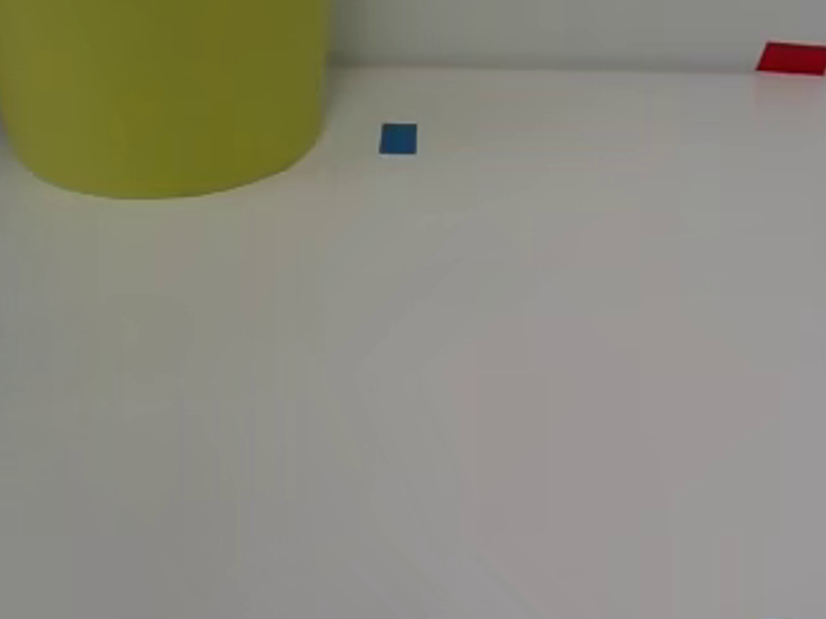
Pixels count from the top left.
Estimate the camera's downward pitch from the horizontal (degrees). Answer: 33
